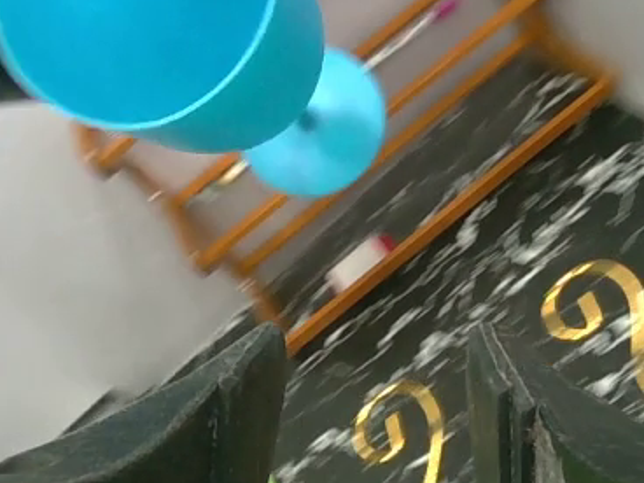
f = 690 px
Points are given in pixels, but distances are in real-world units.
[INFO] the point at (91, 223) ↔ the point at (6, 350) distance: 195 mm
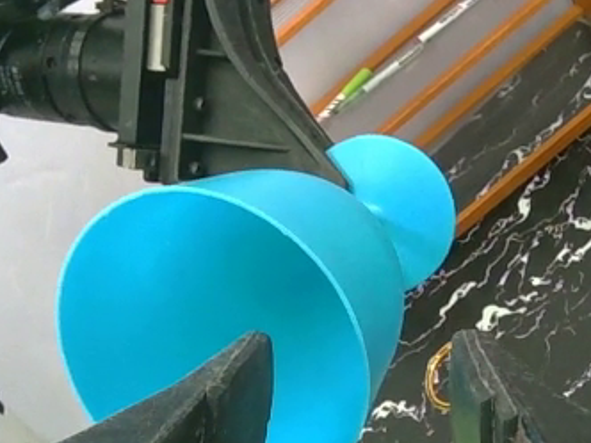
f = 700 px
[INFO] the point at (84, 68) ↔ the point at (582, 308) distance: 499 mm
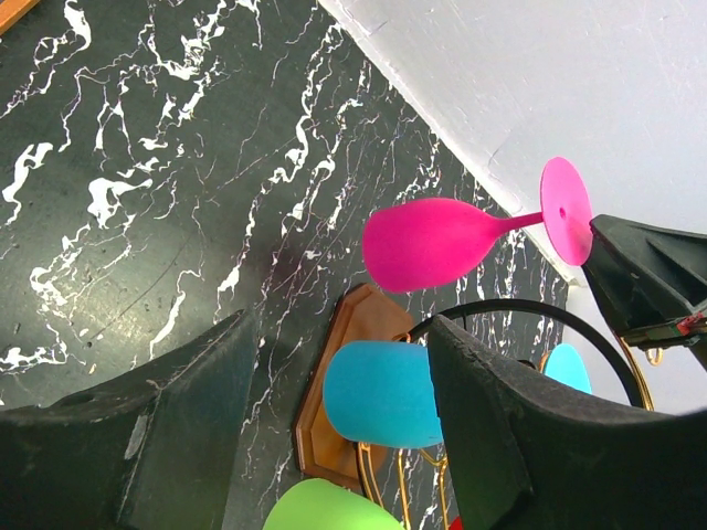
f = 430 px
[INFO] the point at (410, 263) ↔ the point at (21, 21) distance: 342 mm
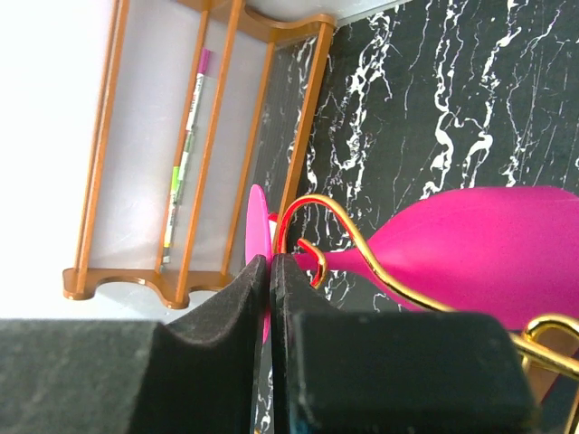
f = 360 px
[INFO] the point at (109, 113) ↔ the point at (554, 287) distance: 515 mm
